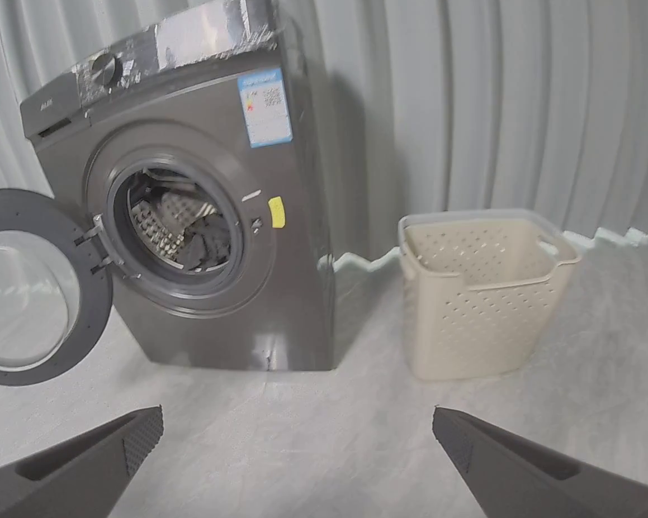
Between pixel column 418, row 95 and pixel column 168, row 490, the lens is nearest to pixel column 168, row 490.
The camera sees pixel column 419, row 469 at a depth of 53 centimetres.
Pixel column 129, row 328 sits 73 centimetres from the camera.
The distance between the lens and pixel column 115, row 193 is 50 centimetres.
Between pixel column 357, row 131 and pixel column 262, row 379, the object deeper in the scene is pixel column 357, row 131.
